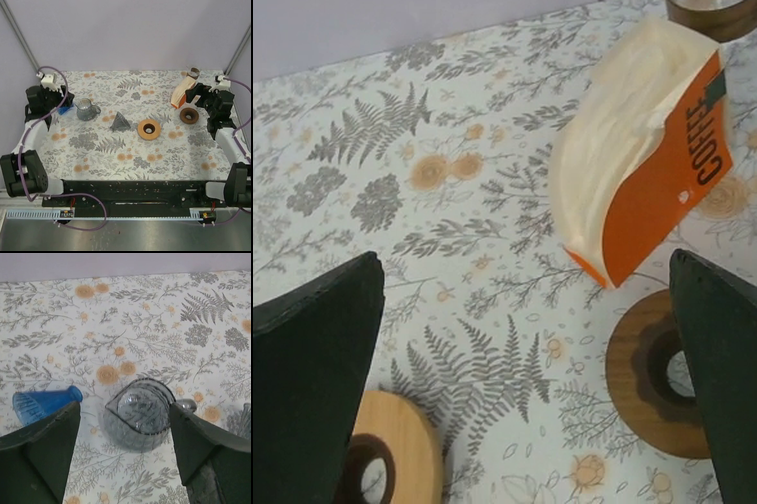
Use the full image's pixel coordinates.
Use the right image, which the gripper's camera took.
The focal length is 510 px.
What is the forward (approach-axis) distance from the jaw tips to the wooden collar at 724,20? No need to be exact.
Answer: Close to 8 in.
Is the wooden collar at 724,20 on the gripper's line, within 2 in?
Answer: No.
